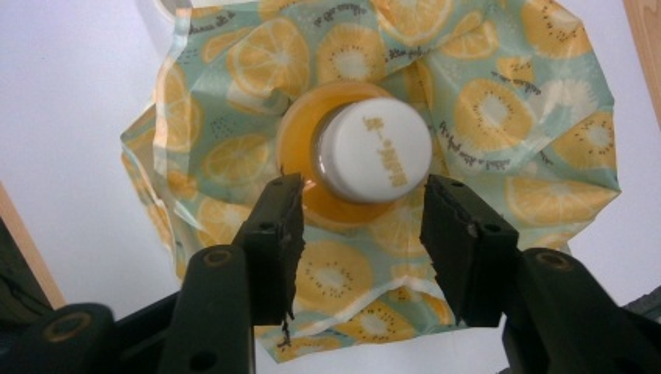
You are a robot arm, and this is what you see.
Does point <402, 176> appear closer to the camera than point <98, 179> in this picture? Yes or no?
Yes
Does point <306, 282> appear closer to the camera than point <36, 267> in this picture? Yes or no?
Yes
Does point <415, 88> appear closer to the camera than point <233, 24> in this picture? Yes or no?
No
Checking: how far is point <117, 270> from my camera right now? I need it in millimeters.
242 mm
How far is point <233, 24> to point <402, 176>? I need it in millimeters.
146 mm
